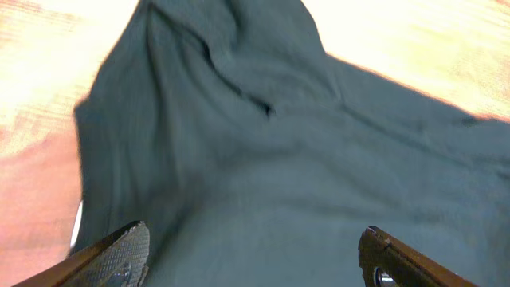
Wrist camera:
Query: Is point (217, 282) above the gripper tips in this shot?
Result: no
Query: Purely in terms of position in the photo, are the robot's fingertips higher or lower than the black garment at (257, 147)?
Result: lower
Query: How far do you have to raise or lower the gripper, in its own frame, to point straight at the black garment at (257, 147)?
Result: down 0.04 m
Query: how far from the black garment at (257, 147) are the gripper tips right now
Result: 0.15 m
